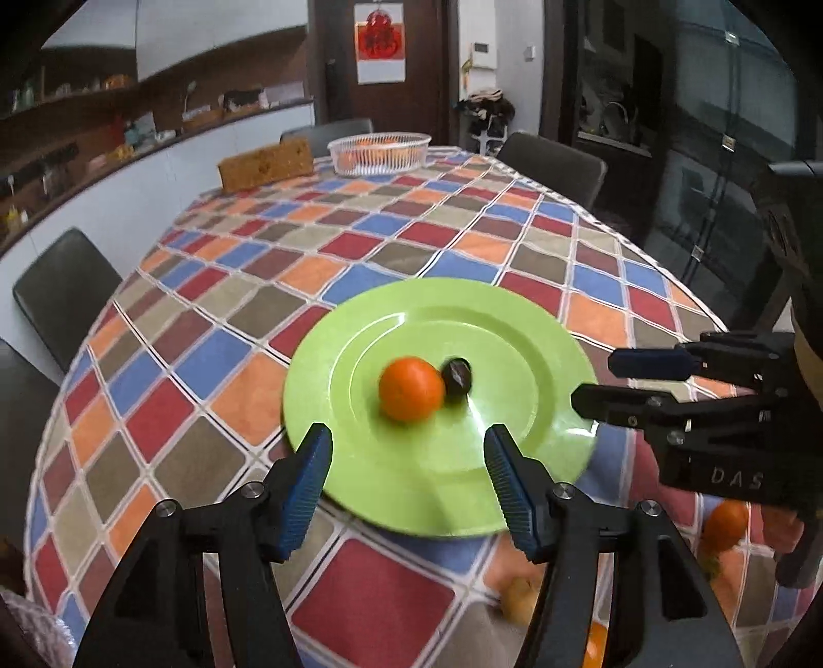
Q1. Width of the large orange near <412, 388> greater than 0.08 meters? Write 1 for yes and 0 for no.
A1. 0

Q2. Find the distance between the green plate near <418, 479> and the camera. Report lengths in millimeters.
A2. 169 millimeters

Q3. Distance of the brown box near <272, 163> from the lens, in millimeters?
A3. 658 millimeters

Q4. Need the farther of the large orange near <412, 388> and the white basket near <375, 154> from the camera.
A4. the white basket

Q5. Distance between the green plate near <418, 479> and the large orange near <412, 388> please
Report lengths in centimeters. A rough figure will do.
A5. 5 centimeters

